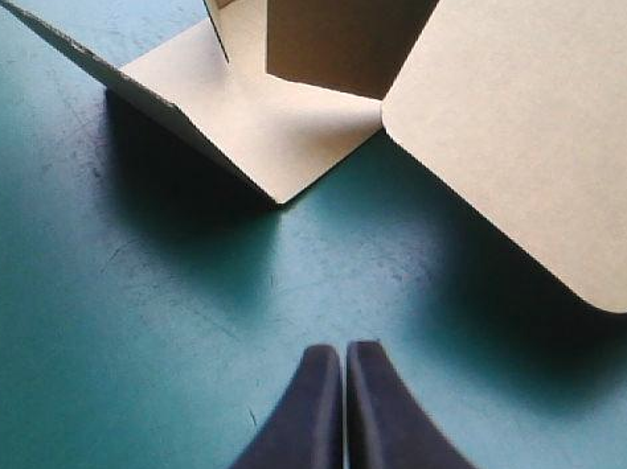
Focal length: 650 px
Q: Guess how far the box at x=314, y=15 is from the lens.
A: 33.9 cm from the camera.
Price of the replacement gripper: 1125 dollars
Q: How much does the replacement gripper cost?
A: The replacement gripper costs 1125 dollars.
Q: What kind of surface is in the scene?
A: It is a dark teal-green surface with scuffs and scratches.
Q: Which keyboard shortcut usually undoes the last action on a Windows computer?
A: Ctrl+Z
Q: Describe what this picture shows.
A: An open piece of brown cardboard packaging with its flaps spread out rests on a scuffed green surface, with the two dark fingers of a gripper at the bottom edge.
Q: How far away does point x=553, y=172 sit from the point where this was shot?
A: It's roughly 24.7 cm from the lens.
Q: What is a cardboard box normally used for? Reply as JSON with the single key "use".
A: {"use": "holding, storing or shipping things"}
